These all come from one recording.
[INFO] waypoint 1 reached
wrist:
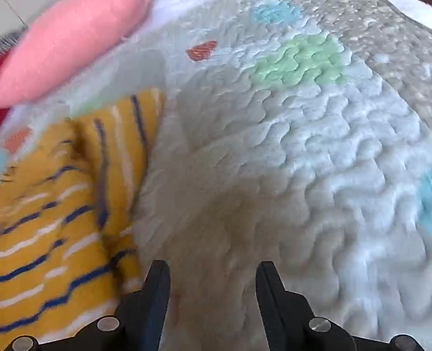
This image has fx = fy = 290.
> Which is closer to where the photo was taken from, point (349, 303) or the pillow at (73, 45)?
Point (349, 303).
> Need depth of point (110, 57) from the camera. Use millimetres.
537 mm.
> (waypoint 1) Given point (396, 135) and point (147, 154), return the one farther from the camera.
Point (147, 154).
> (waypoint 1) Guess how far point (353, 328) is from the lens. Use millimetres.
86 mm.
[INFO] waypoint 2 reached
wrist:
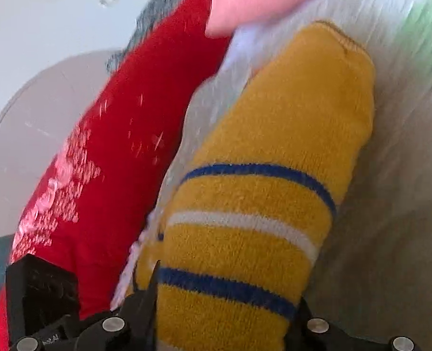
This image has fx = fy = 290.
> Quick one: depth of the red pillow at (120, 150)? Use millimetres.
500 mm.
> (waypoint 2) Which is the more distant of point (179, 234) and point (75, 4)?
Point (75, 4).
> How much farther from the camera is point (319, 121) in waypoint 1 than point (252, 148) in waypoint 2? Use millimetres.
67 mm.
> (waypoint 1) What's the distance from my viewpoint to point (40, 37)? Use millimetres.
504 mm.
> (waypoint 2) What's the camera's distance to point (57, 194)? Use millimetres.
478 mm.
